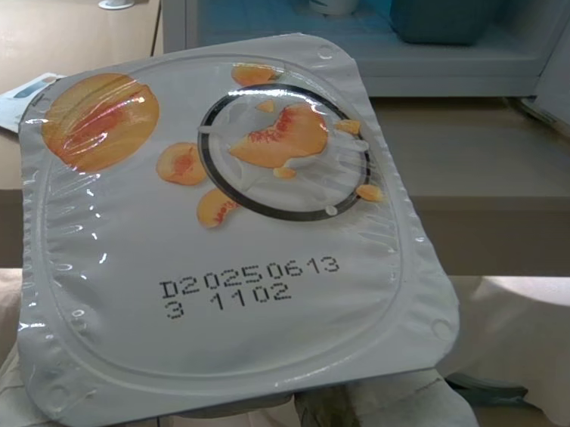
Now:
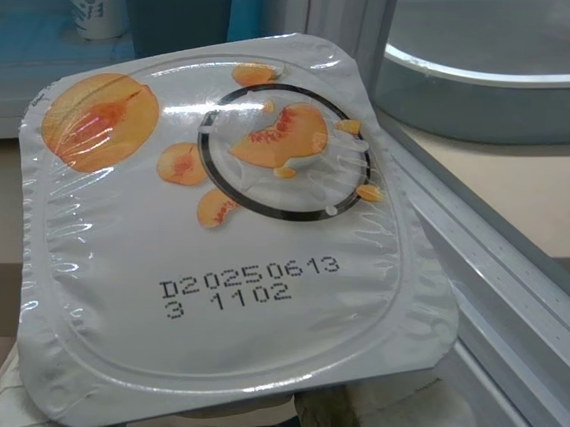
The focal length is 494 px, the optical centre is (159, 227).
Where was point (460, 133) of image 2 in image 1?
out of view
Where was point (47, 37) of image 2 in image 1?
[283, 12]
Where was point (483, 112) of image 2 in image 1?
out of view
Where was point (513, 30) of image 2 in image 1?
out of view
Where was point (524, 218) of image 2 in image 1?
out of view
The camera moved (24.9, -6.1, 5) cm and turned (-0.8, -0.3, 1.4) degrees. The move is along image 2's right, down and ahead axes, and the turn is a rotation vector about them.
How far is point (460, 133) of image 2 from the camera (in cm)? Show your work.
Same point in image 1: out of view, so can't triangulate
Depth by eye ~ 41.7 cm
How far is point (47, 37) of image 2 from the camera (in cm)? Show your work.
Same point in image 1: (283, 12)
Lens distortion: small
Corrected for the turn = (283, 12) rotated by (0.8, 0.3, -1.4) degrees = (281, 0)
Disparity in x = 281 - 47 = 234 px
Pixels from centre = 281 - 159 = 122 px
Depth = (focal length * move right - pixels from centre * move ahead) / disparity = (494 * 24.9 - 122 * 5) / 234 = (12300.6 - 610) / 234 = 11690.6 / 234 = 50.0 cm
